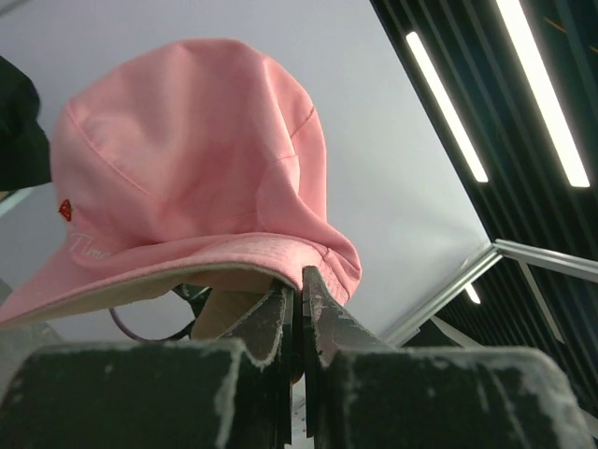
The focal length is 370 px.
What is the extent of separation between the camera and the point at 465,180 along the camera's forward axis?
3168 millimetres

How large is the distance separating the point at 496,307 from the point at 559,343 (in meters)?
0.722

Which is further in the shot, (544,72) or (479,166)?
(479,166)

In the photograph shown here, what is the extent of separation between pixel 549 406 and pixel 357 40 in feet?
2.990

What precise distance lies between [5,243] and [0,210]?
0.142 metres

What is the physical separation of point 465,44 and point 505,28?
37.7cm

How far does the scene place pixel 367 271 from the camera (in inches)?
36.51

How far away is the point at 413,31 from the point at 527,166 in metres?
1.236

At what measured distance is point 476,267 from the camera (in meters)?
0.984

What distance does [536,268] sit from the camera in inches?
125.98

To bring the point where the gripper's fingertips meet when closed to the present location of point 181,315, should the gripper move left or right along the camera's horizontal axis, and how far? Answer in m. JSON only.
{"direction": "left", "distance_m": 0.267}

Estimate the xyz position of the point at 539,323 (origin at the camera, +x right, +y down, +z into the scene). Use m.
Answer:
(2.417, 1.021, 3.711)

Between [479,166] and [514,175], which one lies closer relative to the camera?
[514,175]

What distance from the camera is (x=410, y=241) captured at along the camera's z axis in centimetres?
95.4

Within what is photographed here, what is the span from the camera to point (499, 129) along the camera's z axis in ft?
8.223

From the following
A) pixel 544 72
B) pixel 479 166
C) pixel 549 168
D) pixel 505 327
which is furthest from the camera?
pixel 505 327

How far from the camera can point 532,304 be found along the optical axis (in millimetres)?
3605

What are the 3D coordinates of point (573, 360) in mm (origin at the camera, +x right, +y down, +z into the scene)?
(2686, 1367, 3605)

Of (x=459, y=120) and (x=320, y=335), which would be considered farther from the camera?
(x=459, y=120)

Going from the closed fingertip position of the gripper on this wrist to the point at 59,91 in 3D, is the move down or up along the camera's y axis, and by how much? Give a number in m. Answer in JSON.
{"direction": "up", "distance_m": 0.264}

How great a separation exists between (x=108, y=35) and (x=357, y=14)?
20.47 inches

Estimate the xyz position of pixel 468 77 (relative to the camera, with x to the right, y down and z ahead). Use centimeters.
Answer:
(111.7, -99.9, 246.5)

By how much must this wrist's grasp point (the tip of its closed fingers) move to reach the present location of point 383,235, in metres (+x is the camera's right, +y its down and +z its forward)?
(0.202, 0.010, 0.777)

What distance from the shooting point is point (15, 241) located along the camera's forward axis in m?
0.676

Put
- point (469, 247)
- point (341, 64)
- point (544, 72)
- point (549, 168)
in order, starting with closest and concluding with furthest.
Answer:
point (341, 64)
point (469, 247)
point (544, 72)
point (549, 168)

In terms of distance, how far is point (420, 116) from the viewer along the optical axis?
0.906m

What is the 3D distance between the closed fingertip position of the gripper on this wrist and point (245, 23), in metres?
0.749
